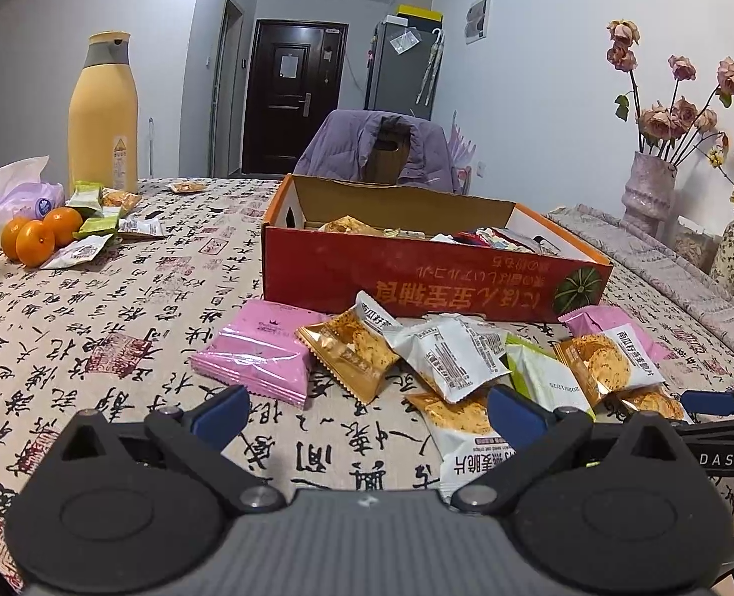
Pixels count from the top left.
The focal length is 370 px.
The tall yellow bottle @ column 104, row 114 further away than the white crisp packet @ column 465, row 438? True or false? True.
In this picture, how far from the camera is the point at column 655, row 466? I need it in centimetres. 5.4
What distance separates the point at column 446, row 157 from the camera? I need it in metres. 1.315
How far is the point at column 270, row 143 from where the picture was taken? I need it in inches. 174.2
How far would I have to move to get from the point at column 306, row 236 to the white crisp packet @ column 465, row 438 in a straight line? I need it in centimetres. 17.4
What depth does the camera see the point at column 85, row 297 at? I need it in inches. 10.4
